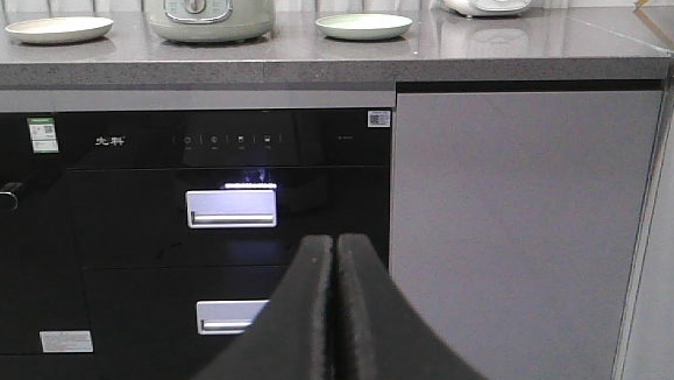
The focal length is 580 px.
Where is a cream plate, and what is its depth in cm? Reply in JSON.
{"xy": [86, 32], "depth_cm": 111.8}
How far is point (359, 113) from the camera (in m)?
1.018
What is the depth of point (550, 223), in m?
1.089
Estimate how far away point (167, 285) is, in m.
1.133
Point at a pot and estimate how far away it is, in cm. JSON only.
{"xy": [203, 18], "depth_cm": 109.1}
